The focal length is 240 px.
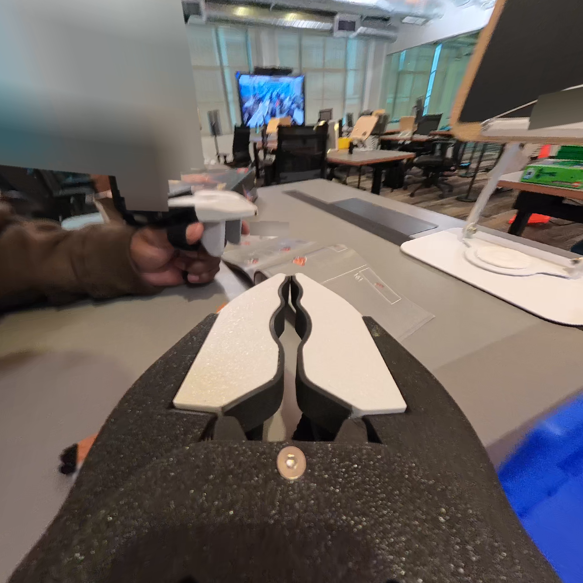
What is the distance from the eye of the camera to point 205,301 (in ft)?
1.01

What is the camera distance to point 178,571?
3.7cm

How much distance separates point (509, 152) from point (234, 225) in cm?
39.2

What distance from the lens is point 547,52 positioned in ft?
0.95

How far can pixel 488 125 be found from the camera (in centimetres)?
33.3

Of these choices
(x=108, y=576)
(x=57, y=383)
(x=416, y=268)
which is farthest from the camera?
(x=416, y=268)

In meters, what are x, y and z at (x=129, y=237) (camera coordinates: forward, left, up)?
(0.277, 0.184, 0.061)

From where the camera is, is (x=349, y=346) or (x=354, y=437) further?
(x=349, y=346)

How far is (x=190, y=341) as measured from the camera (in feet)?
0.27

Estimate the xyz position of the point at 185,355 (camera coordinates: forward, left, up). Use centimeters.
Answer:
(7.8, 3.4, -2.0)

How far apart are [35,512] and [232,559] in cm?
19.7

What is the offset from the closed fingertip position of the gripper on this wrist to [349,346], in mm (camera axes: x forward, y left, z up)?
(-62, -20, -27)

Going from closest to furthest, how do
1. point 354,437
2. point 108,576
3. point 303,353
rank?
point 108,576 < point 354,437 < point 303,353

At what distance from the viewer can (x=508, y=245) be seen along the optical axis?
14.93 inches

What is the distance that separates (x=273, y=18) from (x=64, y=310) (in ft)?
22.12

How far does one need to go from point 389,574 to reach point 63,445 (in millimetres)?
233

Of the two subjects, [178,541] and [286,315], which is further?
[286,315]

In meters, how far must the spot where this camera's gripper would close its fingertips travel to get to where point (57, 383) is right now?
0.24

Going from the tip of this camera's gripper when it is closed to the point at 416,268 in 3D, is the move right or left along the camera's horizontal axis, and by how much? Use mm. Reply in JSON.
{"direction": "right", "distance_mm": 179}

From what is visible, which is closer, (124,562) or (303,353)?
(124,562)

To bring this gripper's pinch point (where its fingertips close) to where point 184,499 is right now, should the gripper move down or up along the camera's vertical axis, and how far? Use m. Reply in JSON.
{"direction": "down", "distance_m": 0.046}

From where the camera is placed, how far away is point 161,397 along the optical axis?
2.57 inches

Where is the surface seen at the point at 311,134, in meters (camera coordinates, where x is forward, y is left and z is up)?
(2.083, -0.175, 1.336)

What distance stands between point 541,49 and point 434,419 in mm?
479

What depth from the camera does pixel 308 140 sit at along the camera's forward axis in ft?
6.92

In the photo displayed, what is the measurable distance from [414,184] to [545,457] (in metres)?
4.95

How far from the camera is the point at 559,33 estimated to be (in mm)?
281
